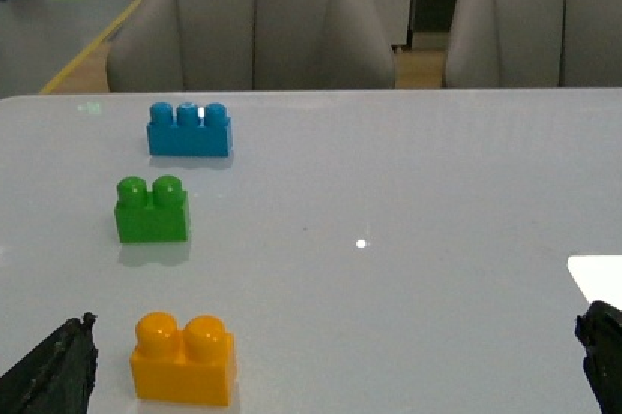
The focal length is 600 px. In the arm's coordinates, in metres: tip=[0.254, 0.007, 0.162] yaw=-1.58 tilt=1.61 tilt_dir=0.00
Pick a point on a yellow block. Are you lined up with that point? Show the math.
Yellow block: at (184, 357)
Spot straight below the gripper: below the image
Gap right in the image ≈ -0.056 m
Gap up in the image ≈ 0.203 m
Image right, in the arm's axes = (cos(yaw), sin(yaw)) = (cos(-1.58), sin(-1.58)) = (-0.009, -1.000)
Image up, in the arm's axes = (-sin(yaw), cos(yaw)) = (1.000, -0.009)
Move = gap right × image right + gap up × image up = -0.056 × (-0.009, -1.000) + 0.203 × (1.000, -0.009) = (0.204, 0.054) m
Target = tip + move = (0.254, 0.007) + (0.204, 0.054) = (0.458, 0.061) m
Length of the move = √(0.204² + 0.054²) = 0.211 m
Lined up (within 0.02 m)? 0.211 ≥ 0.02, so no
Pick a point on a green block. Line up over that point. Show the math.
Green block: at (152, 210)
Spot straight below the gripper: below the image
Gap right in the image ≈ -0.106 m
Gap up in the image ≈ 0.383 m
Image right, in the arm's axes = (cos(yaw), sin(yaw)) = (cos(-1.58), sin(-1.58)) = (-0.009, -1.000)
Image up, in the arm's axes = (-sin(yaw), cos(yaw)) = (1.000, -0.009)
Move = gap right × image right + gap up × image up = -0.106 × (-0.009, -1.000) + 0.383 × (1.000, -0.009) = (0.384, 0.103) m
Target = tip + move = (0.254, 0.007) + (0.384, 0.103) = (0.638, 0.110) m
Length of the move = √(0.384² + 0.103²) = 0.398 m
Lined up before moving (within 0.02 m)? 0.398 ≥ 0.02, so no
